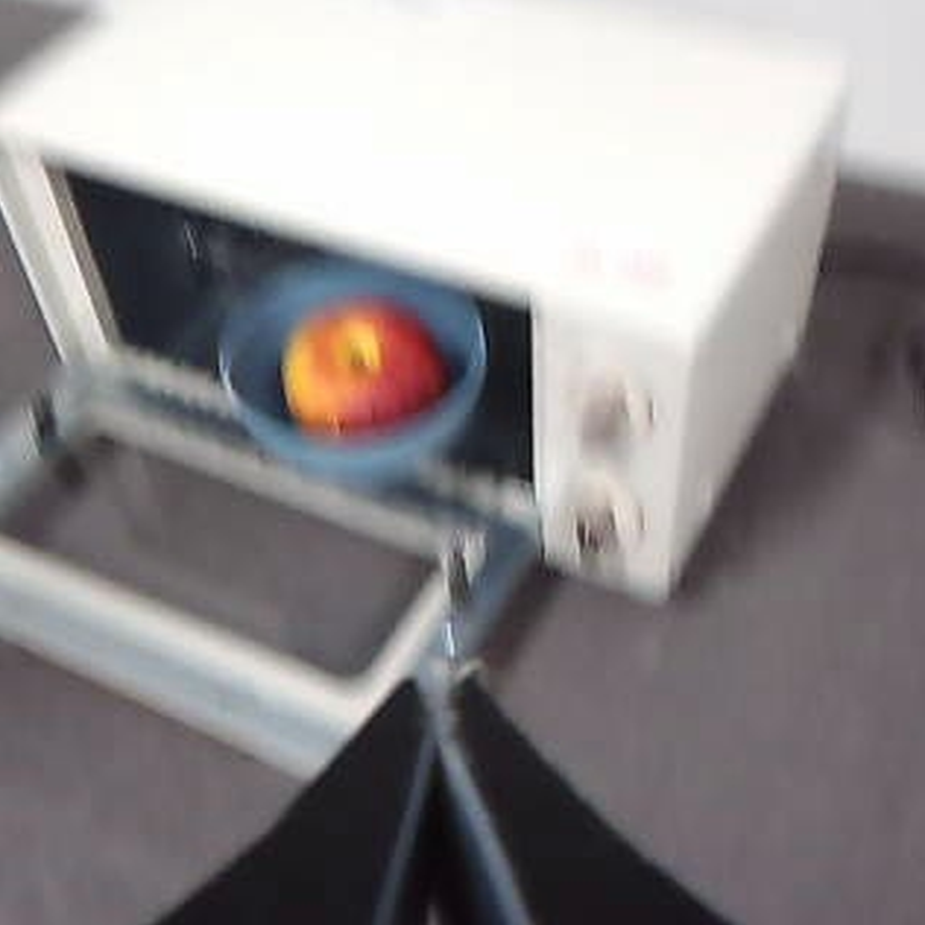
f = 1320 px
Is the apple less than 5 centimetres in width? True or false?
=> false
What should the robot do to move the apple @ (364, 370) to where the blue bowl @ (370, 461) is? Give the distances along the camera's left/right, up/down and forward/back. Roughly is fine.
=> right: 0 centimetres, down: 4 centimetres, back: 1 centimetre
